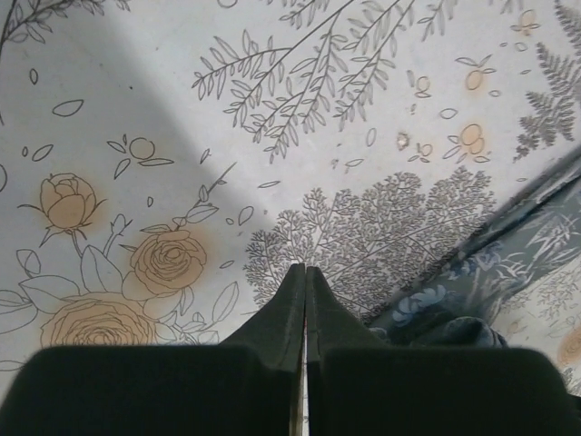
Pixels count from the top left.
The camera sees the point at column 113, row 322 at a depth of 6.0 in.
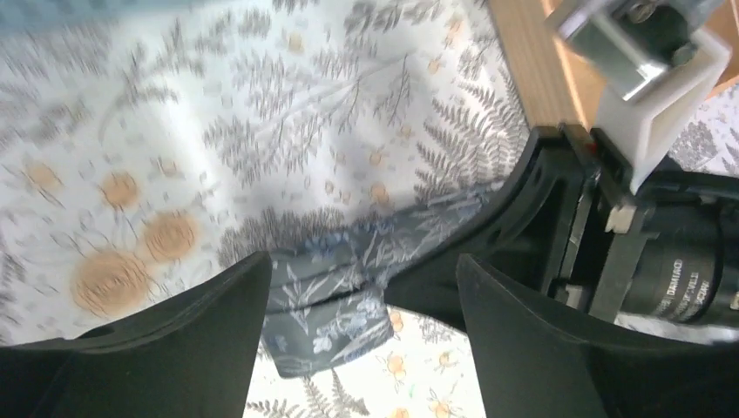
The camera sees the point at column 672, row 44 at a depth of 4.5 in.
